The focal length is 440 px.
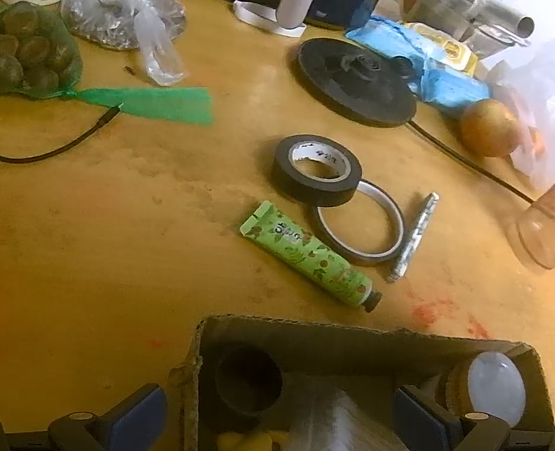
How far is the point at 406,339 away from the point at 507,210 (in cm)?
32.9

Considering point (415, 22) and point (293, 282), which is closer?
point (293, 282)

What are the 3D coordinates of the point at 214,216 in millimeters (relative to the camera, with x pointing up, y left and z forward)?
(7, 46, 323)

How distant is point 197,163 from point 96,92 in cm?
11.1

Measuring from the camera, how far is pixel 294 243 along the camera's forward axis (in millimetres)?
312

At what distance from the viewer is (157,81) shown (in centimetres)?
37.2

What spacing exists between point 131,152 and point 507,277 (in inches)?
14.80

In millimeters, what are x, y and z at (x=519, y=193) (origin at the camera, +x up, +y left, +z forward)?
(47, -285, 470)

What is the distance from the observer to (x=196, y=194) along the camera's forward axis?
328 mm

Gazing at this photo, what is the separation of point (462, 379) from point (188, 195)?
230mm

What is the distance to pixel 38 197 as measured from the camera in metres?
0.280

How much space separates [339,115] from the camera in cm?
45.2

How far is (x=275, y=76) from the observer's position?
454 millimetres

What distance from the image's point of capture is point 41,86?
12.46 inches

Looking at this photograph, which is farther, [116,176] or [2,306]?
[116,176]

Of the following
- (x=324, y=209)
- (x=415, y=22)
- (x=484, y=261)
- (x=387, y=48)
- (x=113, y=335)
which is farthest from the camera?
(x=415, y=22)

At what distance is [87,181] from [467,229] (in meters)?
0.357

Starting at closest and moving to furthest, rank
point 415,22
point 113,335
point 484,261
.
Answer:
point 113,335 → point 484,261 → point 415,22

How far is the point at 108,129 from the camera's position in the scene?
33.5 cm

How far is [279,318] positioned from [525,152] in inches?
17.45

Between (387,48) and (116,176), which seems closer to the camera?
(116,176)

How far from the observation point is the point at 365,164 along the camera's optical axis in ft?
1.376

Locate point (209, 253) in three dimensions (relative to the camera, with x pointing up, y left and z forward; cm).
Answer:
(-1.9, 4.7, 30.3)
